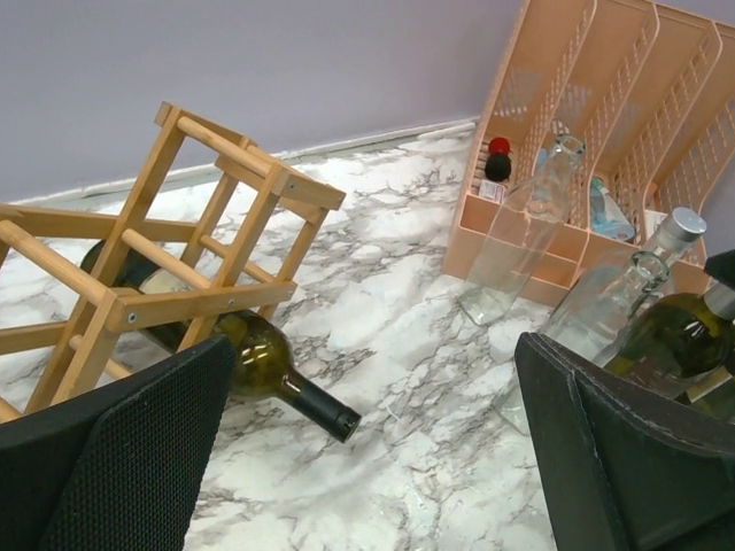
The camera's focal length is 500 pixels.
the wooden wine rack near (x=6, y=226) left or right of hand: Left
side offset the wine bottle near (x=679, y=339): Right by 246 millimeters
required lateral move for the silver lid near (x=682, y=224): Right
